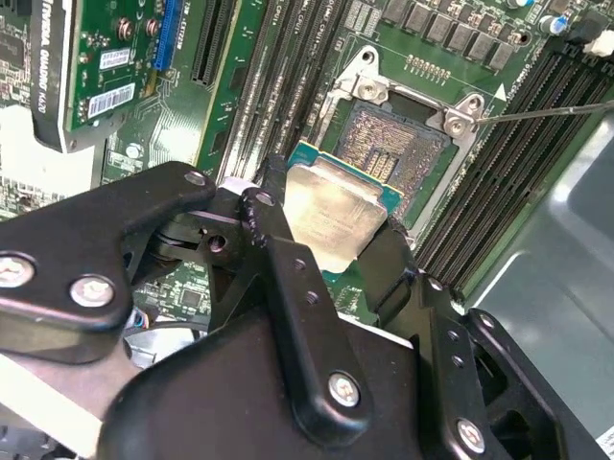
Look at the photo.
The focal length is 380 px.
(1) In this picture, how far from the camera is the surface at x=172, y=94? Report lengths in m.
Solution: The camera is 0.181m from the surface at x=172, y=94.
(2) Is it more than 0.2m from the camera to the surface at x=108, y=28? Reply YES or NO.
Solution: NO
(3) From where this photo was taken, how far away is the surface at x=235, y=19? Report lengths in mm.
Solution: Its depth is about 137mm.
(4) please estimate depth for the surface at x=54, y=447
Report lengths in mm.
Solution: Somewhere near 197mm.
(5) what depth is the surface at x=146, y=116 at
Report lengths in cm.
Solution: Looks like 18.6cm.
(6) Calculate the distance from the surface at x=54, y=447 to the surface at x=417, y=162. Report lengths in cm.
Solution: They're about 23.9cm apart.
